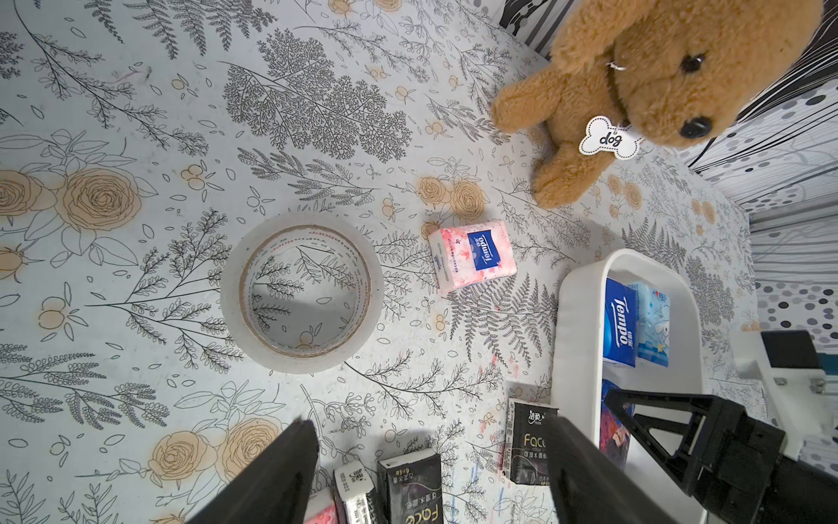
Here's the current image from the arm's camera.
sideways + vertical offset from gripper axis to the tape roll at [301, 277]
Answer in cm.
left 9.5 centimetres; down 2.5 centimetres
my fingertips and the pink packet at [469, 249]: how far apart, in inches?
7.2 inches
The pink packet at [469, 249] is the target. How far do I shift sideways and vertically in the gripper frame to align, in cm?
right 4.1 centimetres; down 2.1 centimetres
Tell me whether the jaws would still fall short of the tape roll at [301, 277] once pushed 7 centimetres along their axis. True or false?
true
